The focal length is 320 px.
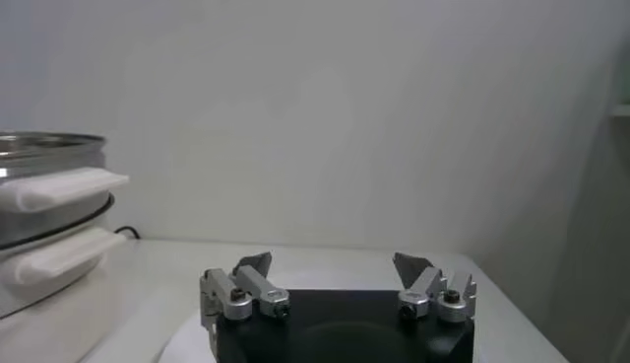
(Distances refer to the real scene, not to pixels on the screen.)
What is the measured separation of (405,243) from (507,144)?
0.257 m

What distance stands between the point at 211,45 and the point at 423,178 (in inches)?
17.63

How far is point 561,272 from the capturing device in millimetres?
629

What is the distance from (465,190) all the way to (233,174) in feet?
1.421

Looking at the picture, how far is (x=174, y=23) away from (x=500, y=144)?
2.021ft

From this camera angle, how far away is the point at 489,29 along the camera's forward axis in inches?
21.10

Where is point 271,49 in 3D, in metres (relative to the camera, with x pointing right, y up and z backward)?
(-0.082, 0.230, -0.558)

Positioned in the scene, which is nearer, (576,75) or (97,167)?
(97,167)

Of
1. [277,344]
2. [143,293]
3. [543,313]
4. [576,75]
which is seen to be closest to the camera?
[277,344]

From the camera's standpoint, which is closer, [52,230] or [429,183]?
[52,230]

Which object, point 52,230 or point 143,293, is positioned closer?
point 52,230

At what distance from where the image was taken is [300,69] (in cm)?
56.2

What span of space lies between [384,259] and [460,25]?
0.422 m

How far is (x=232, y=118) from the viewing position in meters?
0.586

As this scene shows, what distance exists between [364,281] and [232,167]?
313 millimetres

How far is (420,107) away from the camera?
567 millimetres

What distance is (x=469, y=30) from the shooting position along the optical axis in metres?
0.537

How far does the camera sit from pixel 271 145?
23.31 inches

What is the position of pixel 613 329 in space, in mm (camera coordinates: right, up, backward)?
(601, -299, -654)

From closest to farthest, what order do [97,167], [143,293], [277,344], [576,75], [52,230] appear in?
1. [277,344]
2. [52,230]
3. [97,167]
4. [143,293]
5. [576,75]

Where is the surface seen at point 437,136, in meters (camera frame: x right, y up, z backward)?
(0.213, 0.083, -0.577)

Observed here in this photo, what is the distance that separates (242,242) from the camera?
0.633 metres

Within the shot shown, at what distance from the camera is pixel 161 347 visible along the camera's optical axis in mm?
356
